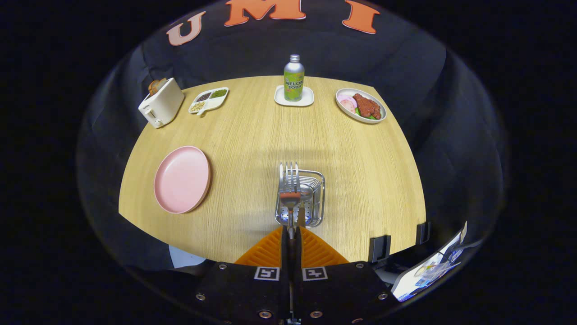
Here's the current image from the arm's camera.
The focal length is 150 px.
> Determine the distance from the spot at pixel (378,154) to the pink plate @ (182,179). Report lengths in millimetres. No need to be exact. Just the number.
575
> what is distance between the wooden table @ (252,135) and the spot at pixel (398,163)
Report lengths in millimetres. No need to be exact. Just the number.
454
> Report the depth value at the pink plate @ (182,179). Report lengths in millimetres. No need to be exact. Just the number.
336
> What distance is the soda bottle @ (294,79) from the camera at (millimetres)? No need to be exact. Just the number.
368
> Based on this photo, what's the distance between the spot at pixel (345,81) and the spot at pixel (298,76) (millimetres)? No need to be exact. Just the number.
353
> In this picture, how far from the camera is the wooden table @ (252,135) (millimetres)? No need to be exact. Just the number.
408
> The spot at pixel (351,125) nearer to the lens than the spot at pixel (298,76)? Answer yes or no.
no
